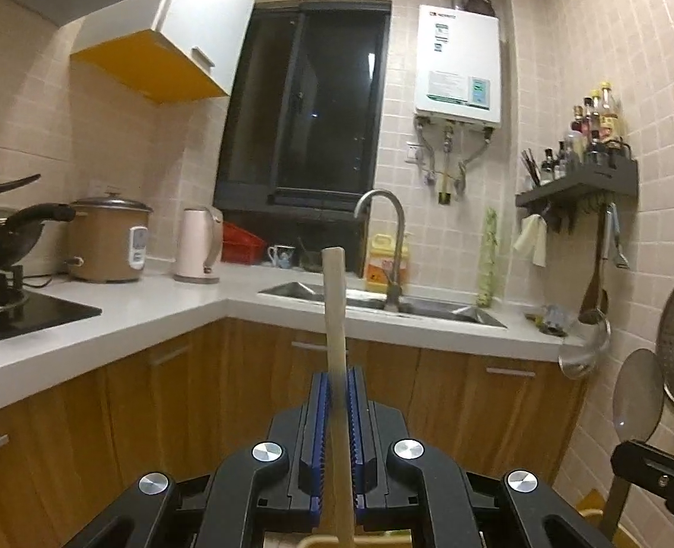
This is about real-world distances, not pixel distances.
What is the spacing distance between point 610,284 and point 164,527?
1024 millimetres

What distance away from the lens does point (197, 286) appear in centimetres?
103.2

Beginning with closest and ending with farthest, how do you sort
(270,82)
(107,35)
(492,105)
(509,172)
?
(107,35) < (492,105) < (509,172) < (270,82)

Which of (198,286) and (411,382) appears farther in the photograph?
(198,286)

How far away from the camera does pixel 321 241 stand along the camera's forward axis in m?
1.533

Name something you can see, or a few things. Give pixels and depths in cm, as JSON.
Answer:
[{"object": "pale wooden stick-handled utensil", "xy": [335, 307], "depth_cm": 11.7}]

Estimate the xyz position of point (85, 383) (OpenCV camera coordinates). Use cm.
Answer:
(-38.7, 16.2, 44.5)

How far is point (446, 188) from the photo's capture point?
4.522 feet

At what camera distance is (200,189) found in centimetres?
143.0

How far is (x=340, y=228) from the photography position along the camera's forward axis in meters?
1.514

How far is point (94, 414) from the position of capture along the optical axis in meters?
0.462

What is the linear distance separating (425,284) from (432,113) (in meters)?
0.671

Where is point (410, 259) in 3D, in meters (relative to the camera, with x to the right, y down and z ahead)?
(0.293, -0.058, 1.432)

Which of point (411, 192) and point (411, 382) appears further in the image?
point (411, 192)

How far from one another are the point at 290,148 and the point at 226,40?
573 mm

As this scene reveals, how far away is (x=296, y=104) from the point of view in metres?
1.527

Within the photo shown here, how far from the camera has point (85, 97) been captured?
0.873 m

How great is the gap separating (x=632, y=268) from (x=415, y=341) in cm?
60.2
